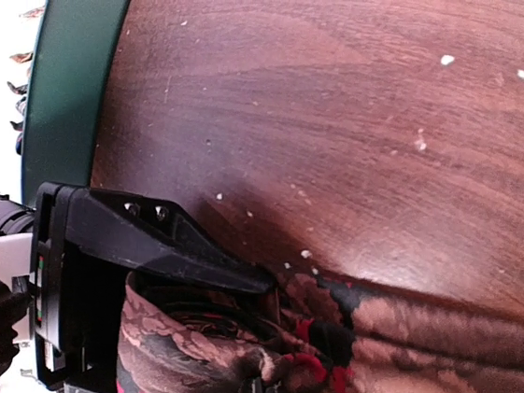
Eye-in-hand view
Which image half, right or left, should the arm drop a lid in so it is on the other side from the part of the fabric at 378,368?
Left.

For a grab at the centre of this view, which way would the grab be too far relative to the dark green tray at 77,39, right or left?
Right.

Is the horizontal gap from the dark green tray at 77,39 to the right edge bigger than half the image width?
Yes.

